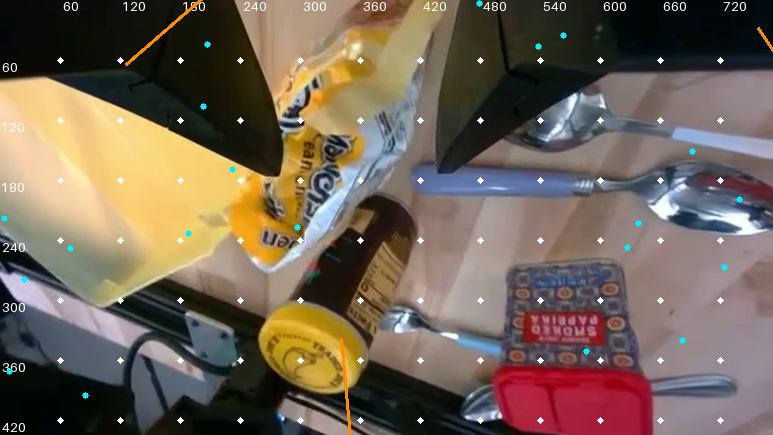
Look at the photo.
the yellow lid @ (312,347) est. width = 2in
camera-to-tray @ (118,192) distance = 13in
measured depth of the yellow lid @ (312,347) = 7in
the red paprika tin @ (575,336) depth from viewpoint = 7in
